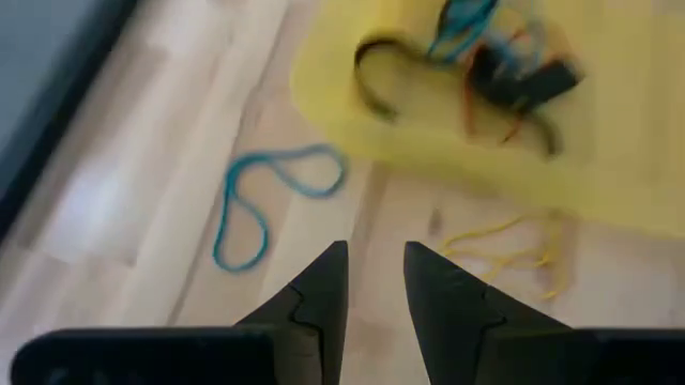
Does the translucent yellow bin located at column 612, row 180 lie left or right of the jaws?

Right

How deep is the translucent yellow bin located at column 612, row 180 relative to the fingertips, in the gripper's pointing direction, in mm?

Around 104mm

